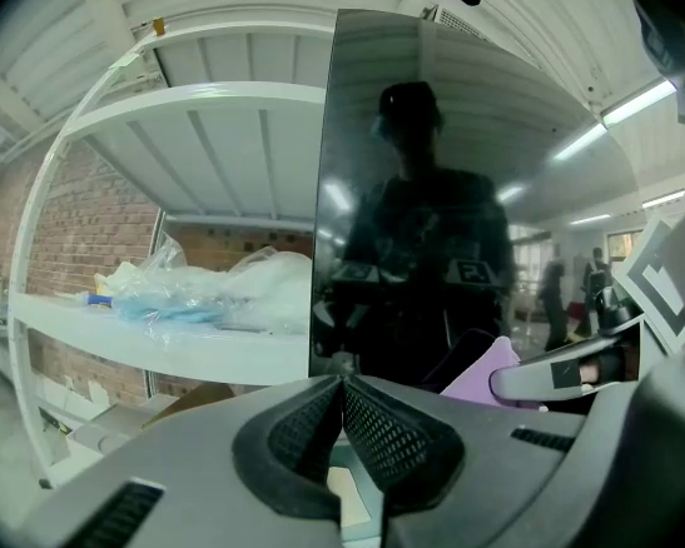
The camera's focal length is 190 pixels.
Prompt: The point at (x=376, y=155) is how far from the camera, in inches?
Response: 6.6 inches.

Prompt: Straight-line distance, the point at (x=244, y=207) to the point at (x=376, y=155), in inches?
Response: 29.5 inches.

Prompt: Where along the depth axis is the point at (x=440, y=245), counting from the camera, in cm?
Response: 17.1 centimeters.

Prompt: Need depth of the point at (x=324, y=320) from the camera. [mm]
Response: 164 millimeters.

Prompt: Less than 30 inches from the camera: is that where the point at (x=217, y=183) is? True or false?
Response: True.

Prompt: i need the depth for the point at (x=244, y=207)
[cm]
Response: 73.9 centimeters.

